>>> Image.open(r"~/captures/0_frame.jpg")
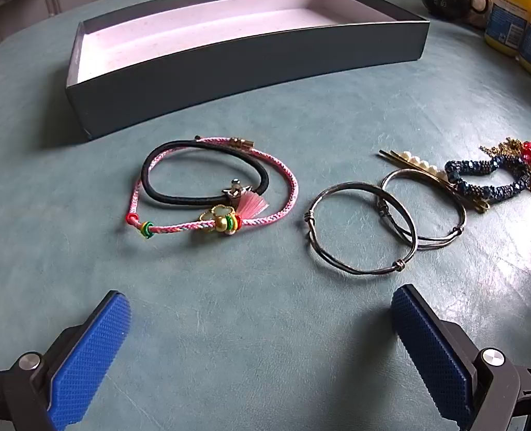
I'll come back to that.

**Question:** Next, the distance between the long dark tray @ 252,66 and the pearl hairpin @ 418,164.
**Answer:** About 0.120 metres apart.

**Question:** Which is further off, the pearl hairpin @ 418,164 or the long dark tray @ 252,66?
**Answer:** The long dark tray, I'd say.

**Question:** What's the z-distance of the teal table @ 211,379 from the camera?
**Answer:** That's 0.099 metres.

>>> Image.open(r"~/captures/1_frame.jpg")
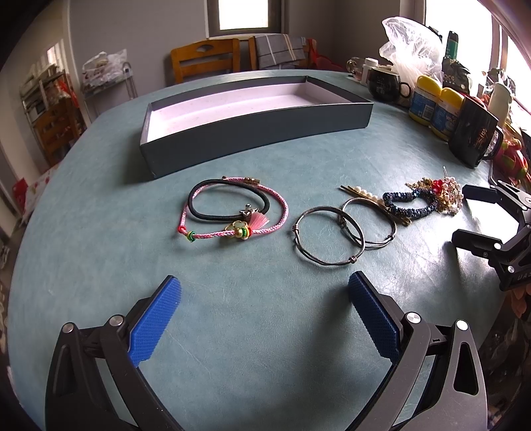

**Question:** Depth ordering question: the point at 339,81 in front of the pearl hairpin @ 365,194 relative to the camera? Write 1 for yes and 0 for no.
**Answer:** 0

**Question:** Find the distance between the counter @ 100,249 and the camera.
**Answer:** Close to 0.129 metres.

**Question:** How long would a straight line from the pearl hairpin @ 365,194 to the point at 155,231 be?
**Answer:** The distance is about 0.174 metres.

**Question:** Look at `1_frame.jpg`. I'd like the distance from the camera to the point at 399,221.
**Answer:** I'd say 0.144 metres.

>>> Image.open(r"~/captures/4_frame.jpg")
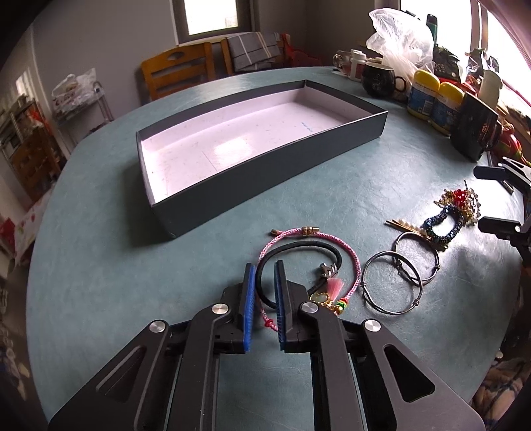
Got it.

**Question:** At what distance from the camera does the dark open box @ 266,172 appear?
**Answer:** Somewhere near 0.165 metres.

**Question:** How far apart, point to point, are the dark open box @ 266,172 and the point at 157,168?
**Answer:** approx 0.145 metres

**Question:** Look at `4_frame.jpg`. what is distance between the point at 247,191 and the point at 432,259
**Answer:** Around 0.169 metres, point to point.

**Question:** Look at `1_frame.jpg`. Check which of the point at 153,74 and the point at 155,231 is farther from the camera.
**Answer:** The point at 153,74 sits farther back.

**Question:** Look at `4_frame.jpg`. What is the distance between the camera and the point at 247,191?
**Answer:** The depth is 0.168 metres.

